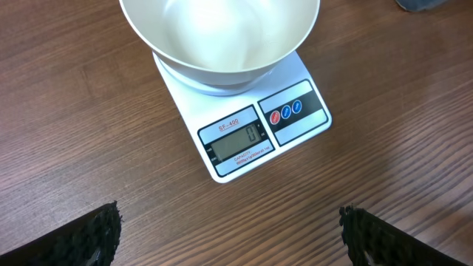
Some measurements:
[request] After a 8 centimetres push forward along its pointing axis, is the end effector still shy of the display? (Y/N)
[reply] Y
